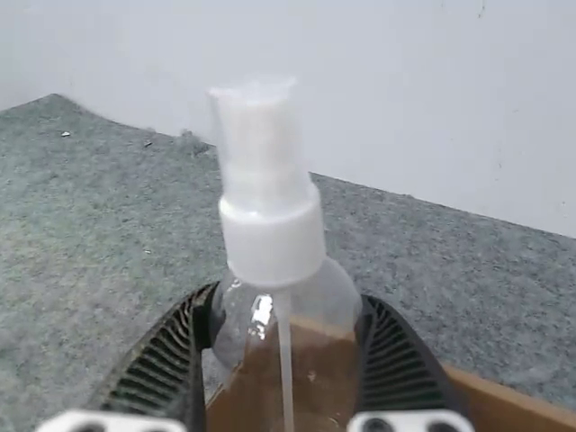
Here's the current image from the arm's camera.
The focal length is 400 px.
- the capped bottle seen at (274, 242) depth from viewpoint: 9 centimeters.
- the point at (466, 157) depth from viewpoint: 28 centimeters.
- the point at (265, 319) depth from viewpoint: 10 centimeters.
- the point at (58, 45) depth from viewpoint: 45 centimeters.
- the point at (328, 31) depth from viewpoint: 29 centimeters.
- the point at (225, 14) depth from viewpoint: 32 centimeters.
